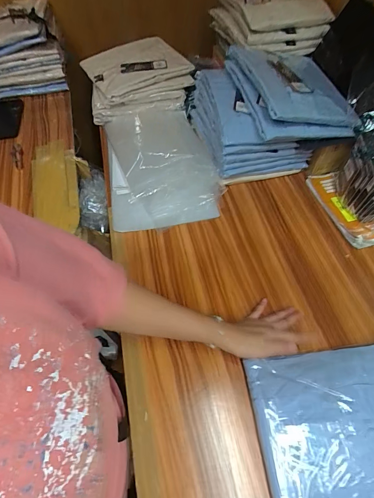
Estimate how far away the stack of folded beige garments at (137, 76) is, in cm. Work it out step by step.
Endpoints: (92, 90), (194, 66)
Physical size ~ 29.6 cm
Size in pixels = sqrt((194 - 92)**2 + (90 - 66)**2) = 105 px
Focal length ~ 290 px
Distance from the camera = focal length * physical size / size in pixels = 290 * 29.6 / 105 = 81.8 cm
